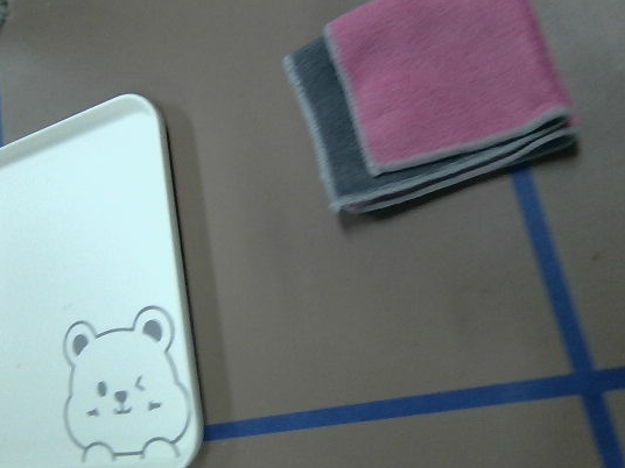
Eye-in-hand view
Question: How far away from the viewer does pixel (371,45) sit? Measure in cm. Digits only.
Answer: 31.1

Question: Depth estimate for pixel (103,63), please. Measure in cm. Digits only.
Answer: 41.3

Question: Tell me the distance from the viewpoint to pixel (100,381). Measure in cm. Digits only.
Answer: 36.9

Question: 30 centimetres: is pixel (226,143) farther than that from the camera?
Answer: Yes

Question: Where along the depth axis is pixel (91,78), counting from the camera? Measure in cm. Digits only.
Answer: 41.6

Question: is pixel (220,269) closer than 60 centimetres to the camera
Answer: Yes

